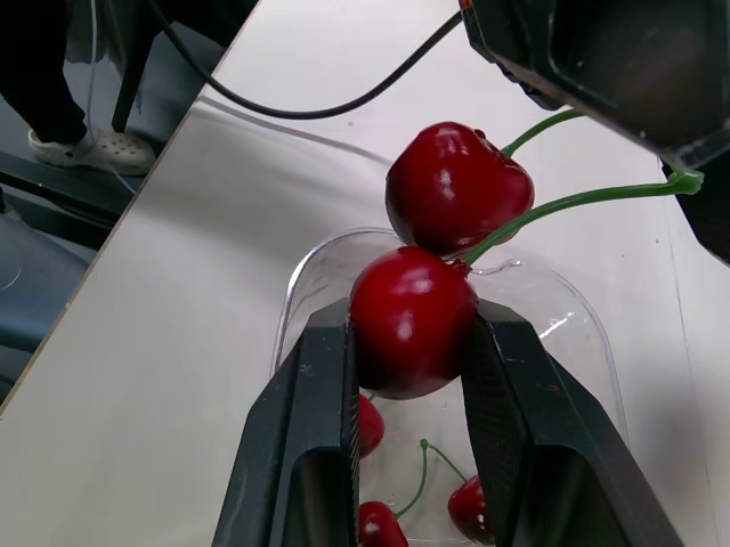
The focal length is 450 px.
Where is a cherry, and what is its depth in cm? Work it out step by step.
Position in the image: (414, 301)
Endpoints: (414, 247), (414, 397)
Apparent size = 397 - 247 = 150 px
Real size ≈ 2.9 cm
Distance from the camera = focal length × real size / apparent size = 450 × 2.9 / 150 = 8.7 cm
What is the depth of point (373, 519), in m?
0.200
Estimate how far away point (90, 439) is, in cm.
20.3
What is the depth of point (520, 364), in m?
0.068
